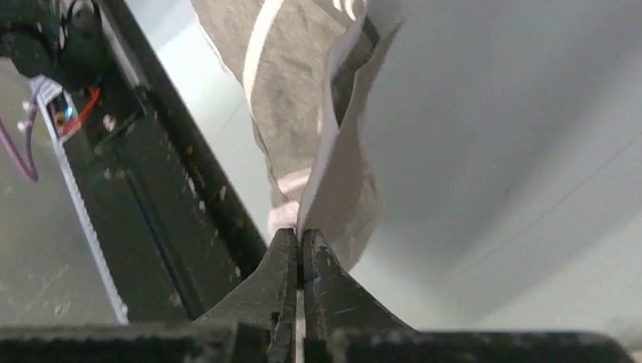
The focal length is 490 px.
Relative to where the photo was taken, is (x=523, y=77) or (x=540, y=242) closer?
(x=540, y=242)

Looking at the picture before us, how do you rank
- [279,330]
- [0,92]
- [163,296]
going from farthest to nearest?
1. [0,92]
2. [163,296]
3. [279,330]

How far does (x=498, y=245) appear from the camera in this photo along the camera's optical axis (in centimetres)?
36.6

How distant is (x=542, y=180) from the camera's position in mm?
369

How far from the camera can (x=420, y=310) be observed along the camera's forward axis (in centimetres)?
37.3

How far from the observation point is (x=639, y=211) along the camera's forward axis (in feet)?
1.119

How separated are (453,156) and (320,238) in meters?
0.287

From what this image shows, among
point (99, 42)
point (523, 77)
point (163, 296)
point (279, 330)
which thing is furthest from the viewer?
point (99, 42)

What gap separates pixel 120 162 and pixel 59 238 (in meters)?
0.106

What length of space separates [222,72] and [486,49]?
0.841 feet

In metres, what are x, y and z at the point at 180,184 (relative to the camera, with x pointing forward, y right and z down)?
(0.481, -0.139, 0.003)

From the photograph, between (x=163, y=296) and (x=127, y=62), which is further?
(x=127, y=62)

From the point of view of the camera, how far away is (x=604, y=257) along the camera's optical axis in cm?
34.1

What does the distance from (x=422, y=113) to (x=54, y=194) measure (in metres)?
0.407

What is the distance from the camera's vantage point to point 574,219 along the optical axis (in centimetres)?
35.4

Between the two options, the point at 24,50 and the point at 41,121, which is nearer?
the point at 24,50

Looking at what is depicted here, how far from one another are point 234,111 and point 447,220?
0.762 feet

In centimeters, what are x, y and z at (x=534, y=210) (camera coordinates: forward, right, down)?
(36.4, 15.6, 2.1)

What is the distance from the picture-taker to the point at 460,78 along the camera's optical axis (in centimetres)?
41.3

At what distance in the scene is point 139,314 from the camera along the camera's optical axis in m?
0.451

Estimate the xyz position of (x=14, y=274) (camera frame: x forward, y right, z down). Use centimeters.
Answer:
(52.3, -33.5, 10.1)

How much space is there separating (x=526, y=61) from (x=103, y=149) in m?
0.426

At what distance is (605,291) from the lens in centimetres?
33.5
